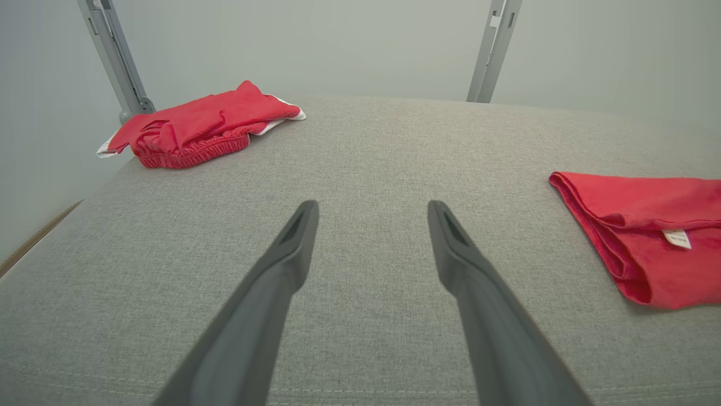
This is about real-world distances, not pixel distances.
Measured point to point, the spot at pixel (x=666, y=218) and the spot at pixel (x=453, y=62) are 65.4 centimeters apart.
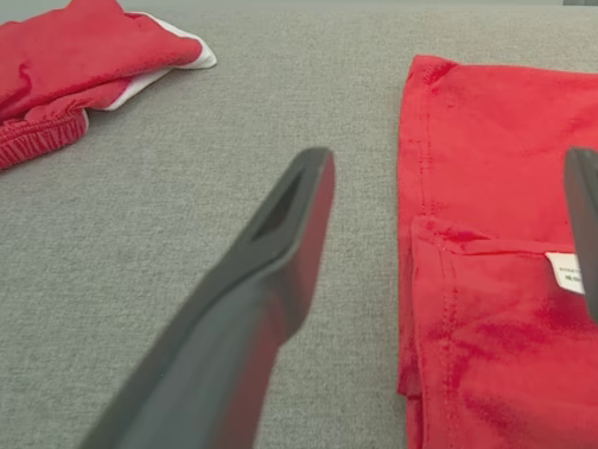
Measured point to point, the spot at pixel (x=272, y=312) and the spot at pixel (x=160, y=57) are 33.2 centimeters apart.
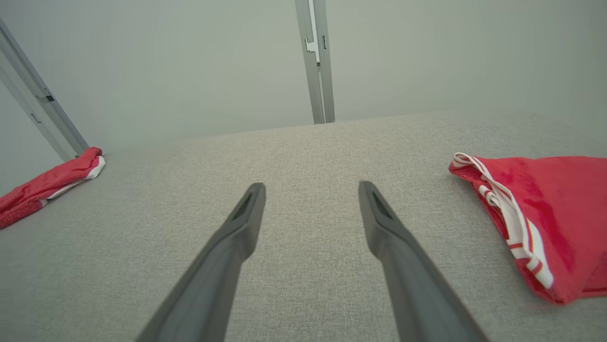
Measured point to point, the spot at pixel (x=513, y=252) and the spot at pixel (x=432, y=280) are 19.4 centimeters apart.
